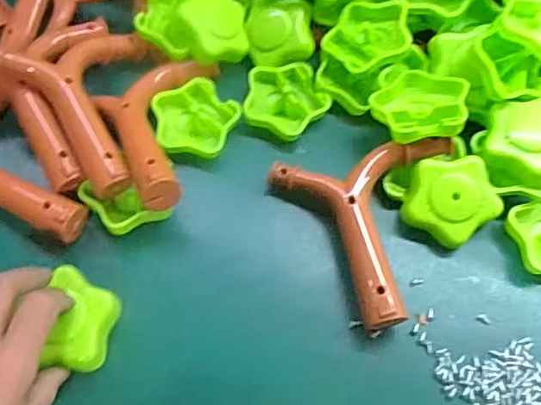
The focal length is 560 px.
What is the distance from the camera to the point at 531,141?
1.356 ft

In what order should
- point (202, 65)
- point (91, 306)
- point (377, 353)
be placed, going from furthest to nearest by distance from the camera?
point (202, 65) → point (377, 353) → point (91, 306)

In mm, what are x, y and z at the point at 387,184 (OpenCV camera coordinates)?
(87, -13, 433)

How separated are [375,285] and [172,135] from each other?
0.196 metres

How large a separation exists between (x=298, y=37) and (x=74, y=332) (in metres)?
0.283

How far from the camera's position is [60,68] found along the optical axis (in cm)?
40.5

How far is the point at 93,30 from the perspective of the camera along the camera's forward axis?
0.446 metres

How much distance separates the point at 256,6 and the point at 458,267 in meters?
0.260

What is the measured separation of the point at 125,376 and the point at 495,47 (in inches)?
14.19

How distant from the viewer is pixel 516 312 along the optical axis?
1.346 feet

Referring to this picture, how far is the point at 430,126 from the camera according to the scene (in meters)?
0.402

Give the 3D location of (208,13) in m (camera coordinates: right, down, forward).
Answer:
(-0.050, -0.148, 0.441)

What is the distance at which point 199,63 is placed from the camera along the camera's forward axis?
17.60 inches

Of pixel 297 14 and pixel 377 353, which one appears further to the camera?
pixel 297 14

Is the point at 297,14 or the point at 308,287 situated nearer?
the point at 308,287

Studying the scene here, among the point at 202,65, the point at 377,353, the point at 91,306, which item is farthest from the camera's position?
the point at 202,65

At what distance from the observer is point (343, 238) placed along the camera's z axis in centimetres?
41.3

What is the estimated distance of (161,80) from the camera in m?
0.437

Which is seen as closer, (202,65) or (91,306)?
(91,306)

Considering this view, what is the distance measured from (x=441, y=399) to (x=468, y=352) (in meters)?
0.038

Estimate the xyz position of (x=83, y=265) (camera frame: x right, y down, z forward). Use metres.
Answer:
(-0.134, 0.045, 0.391)

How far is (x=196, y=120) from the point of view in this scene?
1.471ft

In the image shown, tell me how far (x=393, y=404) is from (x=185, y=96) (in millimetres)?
276
